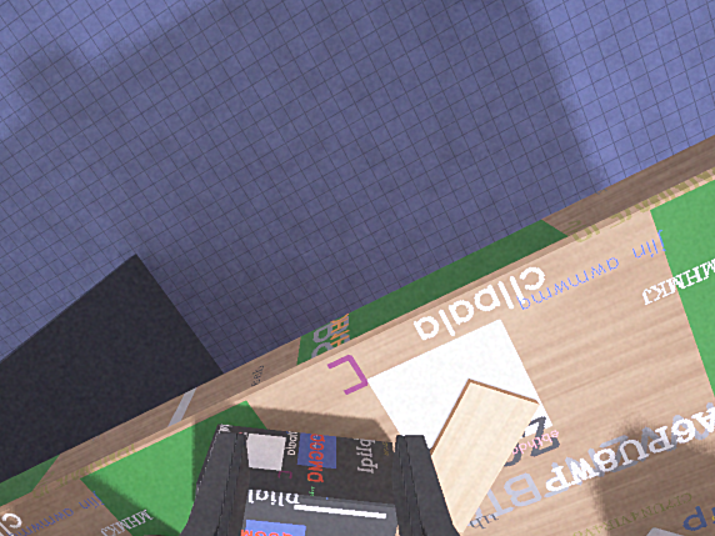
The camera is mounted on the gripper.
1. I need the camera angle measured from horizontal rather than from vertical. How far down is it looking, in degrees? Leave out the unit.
68
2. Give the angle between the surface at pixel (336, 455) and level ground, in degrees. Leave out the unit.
90
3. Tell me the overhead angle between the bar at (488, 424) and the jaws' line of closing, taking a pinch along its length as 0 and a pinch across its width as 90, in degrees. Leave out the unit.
72
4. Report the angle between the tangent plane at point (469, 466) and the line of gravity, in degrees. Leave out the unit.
90
